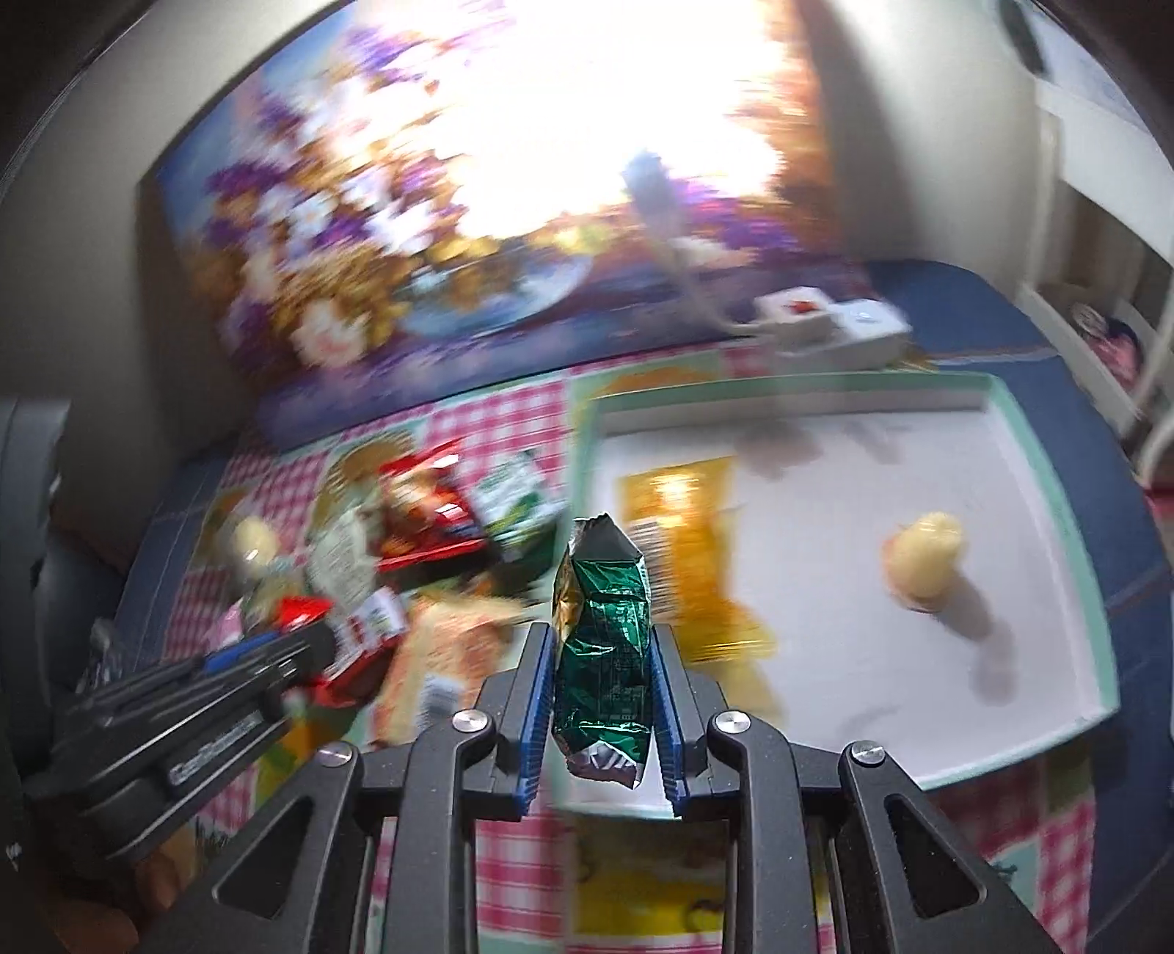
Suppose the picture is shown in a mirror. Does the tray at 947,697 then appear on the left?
yes

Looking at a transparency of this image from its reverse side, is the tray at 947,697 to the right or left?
left

